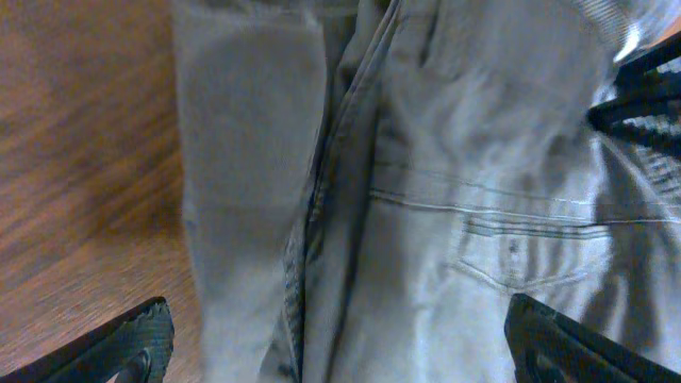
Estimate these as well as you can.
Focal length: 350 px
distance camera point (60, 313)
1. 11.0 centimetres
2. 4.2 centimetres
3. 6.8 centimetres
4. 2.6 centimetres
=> 1
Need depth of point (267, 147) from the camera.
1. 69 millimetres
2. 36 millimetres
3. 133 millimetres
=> 3
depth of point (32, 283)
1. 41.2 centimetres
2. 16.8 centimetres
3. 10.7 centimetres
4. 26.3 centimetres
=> 3
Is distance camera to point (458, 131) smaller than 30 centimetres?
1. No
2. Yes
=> 2
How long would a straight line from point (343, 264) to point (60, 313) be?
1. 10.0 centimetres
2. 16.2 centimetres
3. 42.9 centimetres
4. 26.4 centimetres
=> 1
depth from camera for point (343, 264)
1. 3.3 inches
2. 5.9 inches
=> 2
